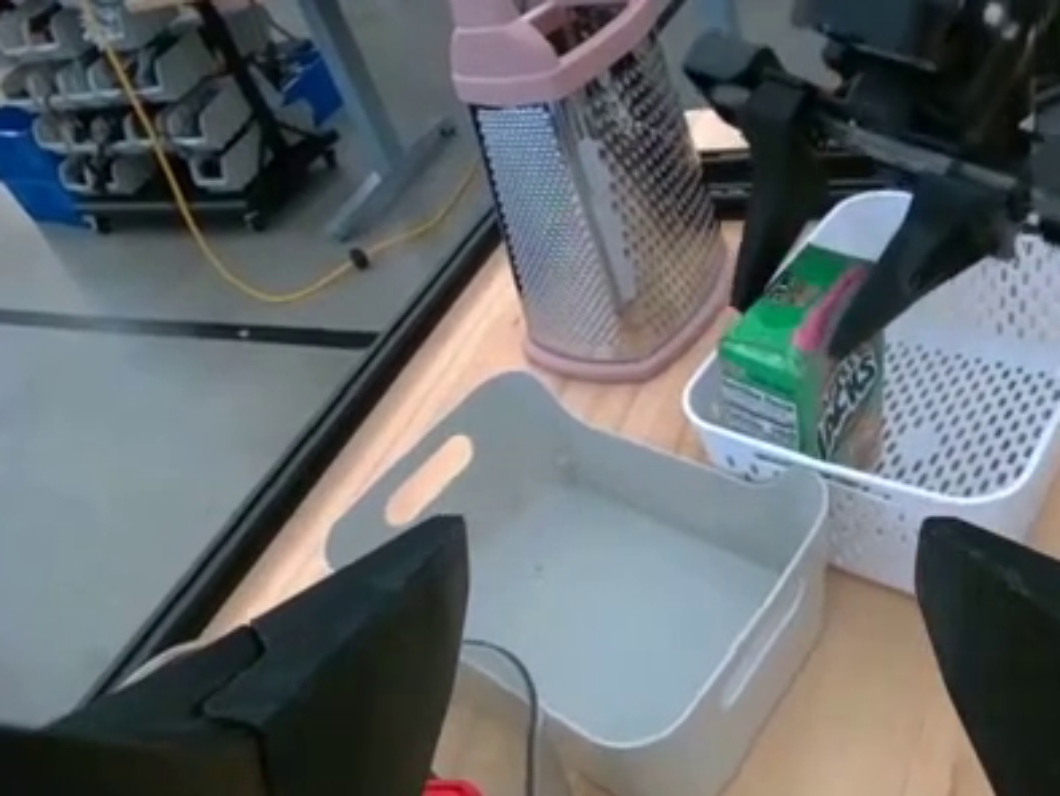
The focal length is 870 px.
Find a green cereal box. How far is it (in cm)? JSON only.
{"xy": [789, 369], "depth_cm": 34.7}
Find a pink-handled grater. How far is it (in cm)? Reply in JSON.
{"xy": [614, 176], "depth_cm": 48.8}
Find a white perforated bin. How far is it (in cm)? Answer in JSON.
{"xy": [996, 410], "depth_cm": 44.9}
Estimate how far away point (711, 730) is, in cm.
31.1
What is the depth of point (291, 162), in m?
3.09
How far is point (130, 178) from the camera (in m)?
3.04
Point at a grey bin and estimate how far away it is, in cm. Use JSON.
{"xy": [590, 590], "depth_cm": 43.2}
